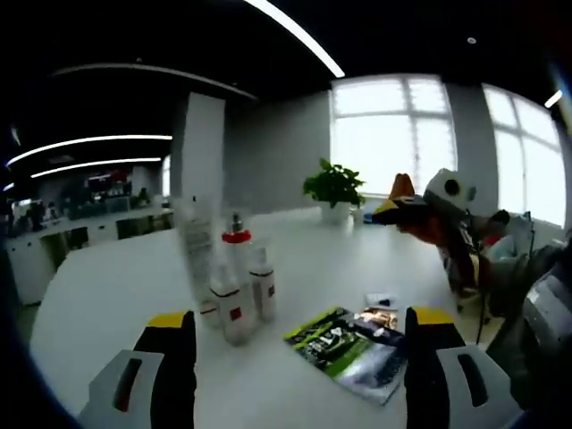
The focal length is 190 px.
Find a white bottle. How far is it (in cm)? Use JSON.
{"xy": [261, 272], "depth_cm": 24.1}
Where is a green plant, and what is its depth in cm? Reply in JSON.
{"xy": [334, 185], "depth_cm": 101.4}
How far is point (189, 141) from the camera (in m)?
2.302
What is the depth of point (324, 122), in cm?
244.6
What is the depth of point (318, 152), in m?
2.562
